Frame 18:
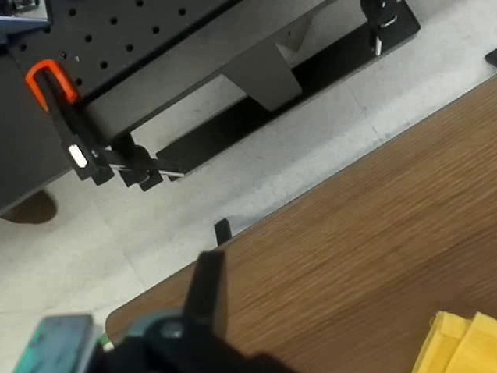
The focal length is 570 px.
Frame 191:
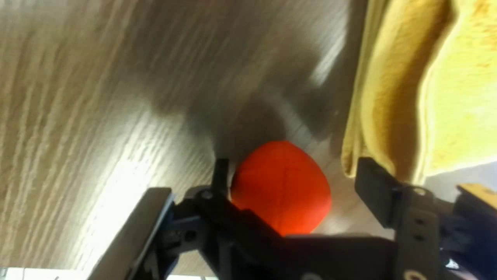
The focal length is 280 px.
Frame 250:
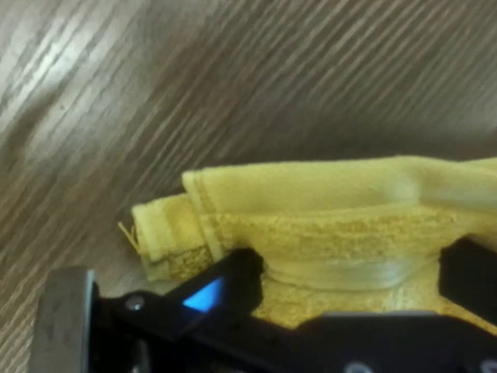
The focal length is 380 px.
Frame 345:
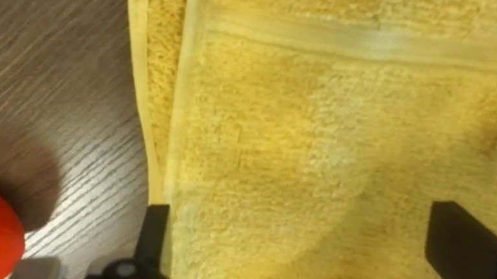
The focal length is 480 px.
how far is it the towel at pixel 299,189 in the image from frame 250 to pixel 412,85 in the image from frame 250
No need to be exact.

Somewhere around 5 centimeters.

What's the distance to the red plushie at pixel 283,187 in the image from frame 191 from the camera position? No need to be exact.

About 14 centimeters from the camera.

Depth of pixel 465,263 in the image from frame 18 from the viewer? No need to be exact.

About 49 centimeters.

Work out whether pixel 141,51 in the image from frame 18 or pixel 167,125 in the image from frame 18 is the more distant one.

Farther: pixel 167,125 in the image from frame 18

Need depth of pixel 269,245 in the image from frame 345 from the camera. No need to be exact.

Pixel 269,245 in the image from frame 345 sits about 20 centimeters away.

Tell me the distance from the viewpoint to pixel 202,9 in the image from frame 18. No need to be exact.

Its depth is about 46 centimeters.

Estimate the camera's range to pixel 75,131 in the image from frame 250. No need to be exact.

Depth: 13 centimeters.

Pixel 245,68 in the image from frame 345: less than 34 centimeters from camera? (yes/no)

Yes

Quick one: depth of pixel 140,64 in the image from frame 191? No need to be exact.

It's about 12 centimeters away.

